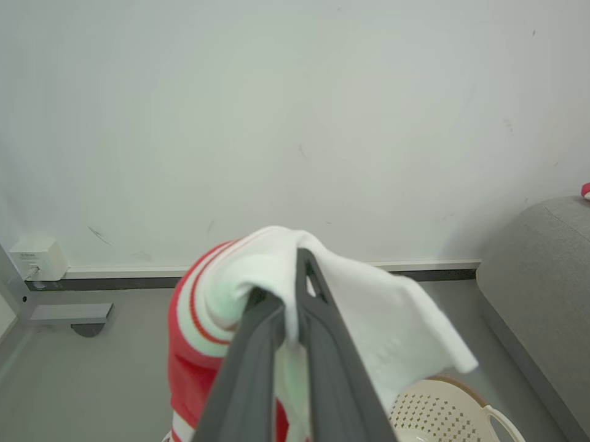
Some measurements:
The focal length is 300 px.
Depth estimate for pixel (11, 73), please. Approximately 48.9 centimetres
How far from the camera would you say pixel (109, 156) is? Approximately 58.5 centimetres
How far does pixel (474, 328) lie from the point of view of this shot? Approximately 72.2 centimetres
